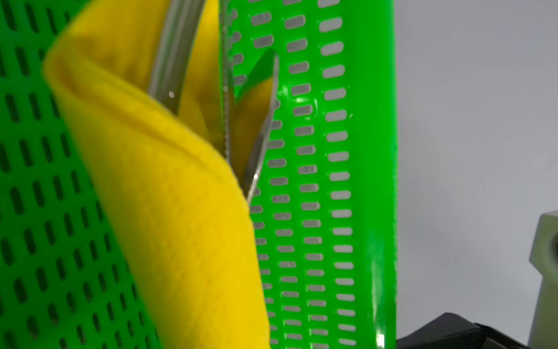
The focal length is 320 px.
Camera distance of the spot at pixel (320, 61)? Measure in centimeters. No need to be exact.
That's 13 centimeters.
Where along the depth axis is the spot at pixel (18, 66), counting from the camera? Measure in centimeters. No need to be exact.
Depth: 8 centimeters.
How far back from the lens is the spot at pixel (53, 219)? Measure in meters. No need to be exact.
Somewhere near 0.09 meters.
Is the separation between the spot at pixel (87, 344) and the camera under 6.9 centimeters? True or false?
False
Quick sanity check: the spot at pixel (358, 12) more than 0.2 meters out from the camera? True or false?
False
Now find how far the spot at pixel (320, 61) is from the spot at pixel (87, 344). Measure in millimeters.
Somewhere around 132 millimeters.
